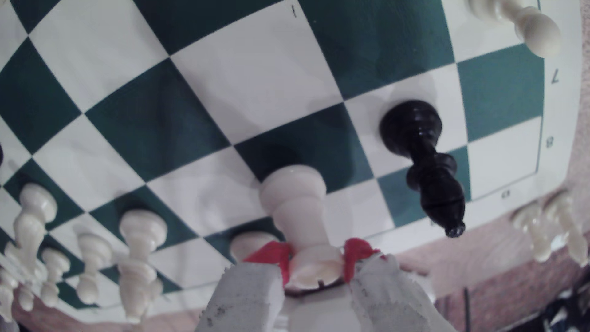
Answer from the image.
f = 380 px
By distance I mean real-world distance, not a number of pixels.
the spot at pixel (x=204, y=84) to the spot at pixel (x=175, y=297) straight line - 138mm
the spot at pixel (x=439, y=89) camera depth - 109mm
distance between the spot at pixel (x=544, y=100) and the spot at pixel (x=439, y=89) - 49mm
